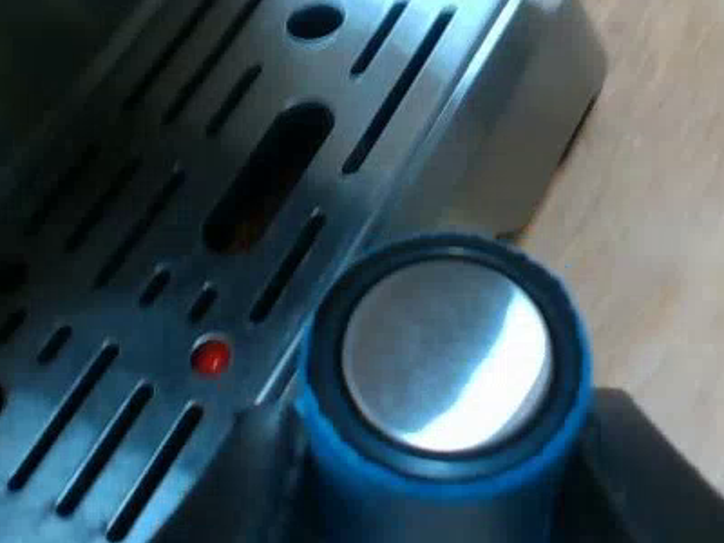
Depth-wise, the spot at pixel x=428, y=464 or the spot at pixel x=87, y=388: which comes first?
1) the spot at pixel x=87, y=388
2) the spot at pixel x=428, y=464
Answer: 2
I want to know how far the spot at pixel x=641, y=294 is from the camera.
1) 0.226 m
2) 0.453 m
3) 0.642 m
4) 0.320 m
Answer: 4
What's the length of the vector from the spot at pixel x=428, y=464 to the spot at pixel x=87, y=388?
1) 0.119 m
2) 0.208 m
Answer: 2
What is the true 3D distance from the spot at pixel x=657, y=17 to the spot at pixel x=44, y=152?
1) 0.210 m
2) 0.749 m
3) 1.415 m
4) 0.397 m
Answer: 1
